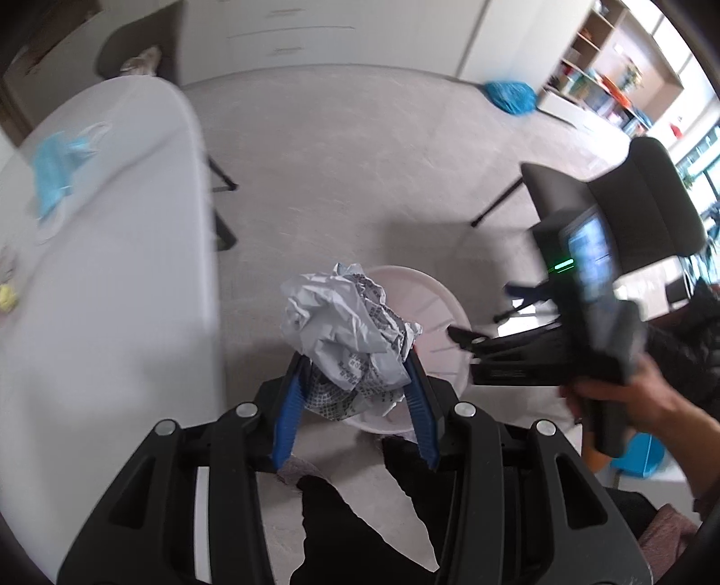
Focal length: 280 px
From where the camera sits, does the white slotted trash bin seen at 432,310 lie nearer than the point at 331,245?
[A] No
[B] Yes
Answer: B
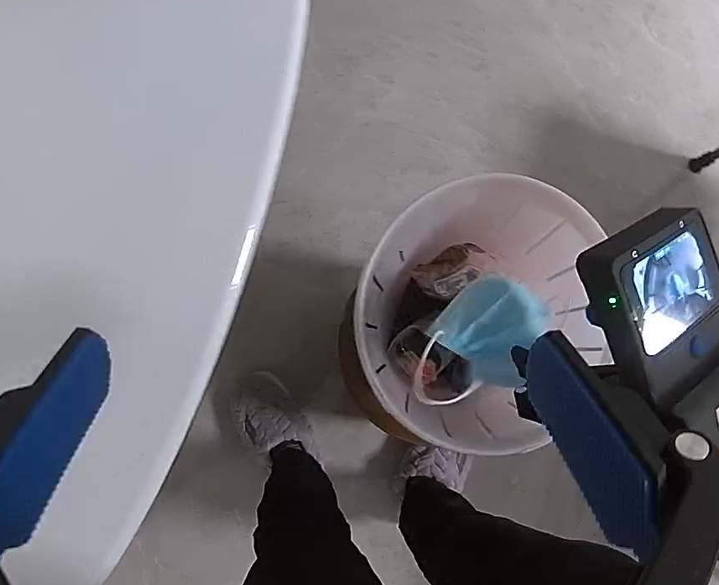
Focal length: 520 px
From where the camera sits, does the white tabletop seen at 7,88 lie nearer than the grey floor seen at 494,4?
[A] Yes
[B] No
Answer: A
